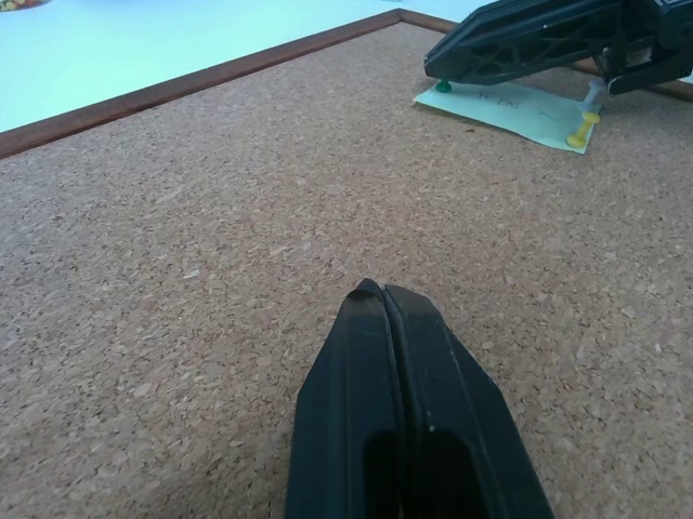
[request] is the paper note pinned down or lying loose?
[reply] pinned down
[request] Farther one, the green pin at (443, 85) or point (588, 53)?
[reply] The green pin at (443, 85).
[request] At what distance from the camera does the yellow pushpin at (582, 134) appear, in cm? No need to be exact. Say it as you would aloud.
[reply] Eighteen centimetres.
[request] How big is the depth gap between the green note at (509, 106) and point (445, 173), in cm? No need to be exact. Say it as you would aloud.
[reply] Four centimetres.
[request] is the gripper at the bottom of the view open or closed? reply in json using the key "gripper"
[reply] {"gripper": "closed"}
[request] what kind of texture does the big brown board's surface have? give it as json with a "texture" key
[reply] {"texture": "speckled cork"}
